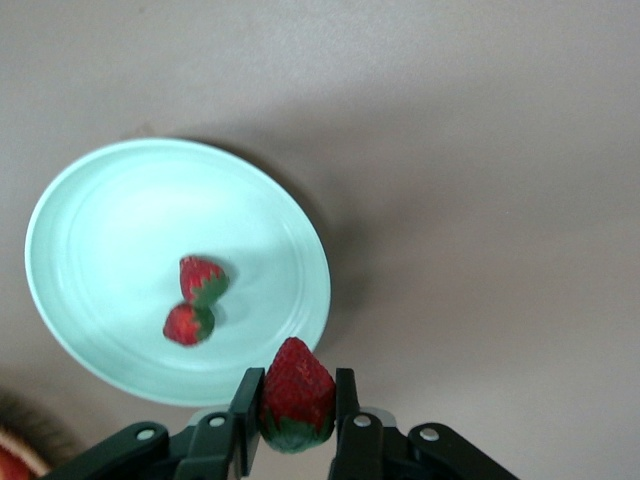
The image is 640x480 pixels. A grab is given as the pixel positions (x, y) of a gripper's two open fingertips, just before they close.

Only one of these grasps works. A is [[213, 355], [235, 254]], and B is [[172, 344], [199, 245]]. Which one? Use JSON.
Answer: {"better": "B", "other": "slips"}

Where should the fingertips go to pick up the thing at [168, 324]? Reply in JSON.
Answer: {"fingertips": [[192, 350], [214, 248]]}

